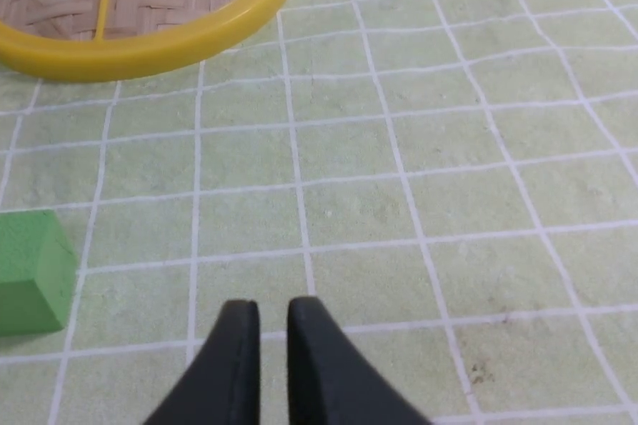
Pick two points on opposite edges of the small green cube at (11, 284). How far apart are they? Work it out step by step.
Actual span ≈ 4.9 cm
Edges: (6, 212), (15, 335)
Span in the image = √((15 − 6)² + (335 − 212)²) = 123 px
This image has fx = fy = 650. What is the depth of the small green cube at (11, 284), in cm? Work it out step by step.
Distance = focal length × actual span ÷ span in the image = 650 × 4.9 ÷ 123 = 25.9 cm
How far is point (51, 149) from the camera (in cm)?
34.1
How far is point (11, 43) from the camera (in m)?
0.391
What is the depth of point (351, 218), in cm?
28.5
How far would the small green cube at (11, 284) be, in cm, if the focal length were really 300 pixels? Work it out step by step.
Distance = focal length × actual span ÷ span in the image = 300 × 4.9 ÷ 123 = 12.0 cm
